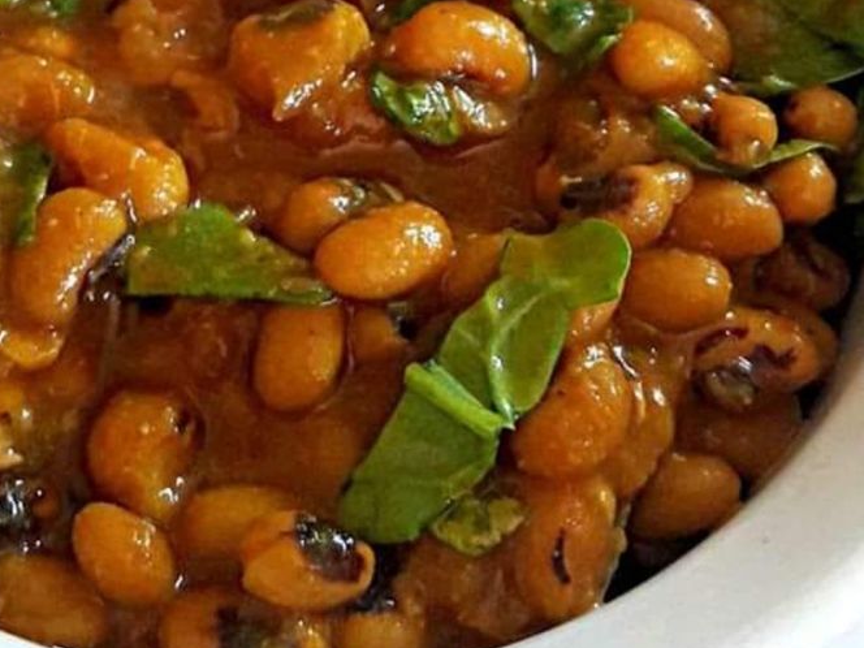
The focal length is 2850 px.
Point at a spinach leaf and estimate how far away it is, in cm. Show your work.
Position in the image: (482, 381)
Opposite edges: (363, 535), (604, 223)
Size in the image = sqrt((604 - 363)^2 + (535 - 223)^2) = 394 px
Physical size ≈ 3.1 cm
Depth = focal length * physical size / size in the image = 2850 * 3.1 / 394 = 22.4 cm
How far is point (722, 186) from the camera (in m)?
0.239
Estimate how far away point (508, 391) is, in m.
0.225
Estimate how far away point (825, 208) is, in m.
0.243
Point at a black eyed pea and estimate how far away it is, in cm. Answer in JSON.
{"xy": [238, 640], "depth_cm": 21.9}
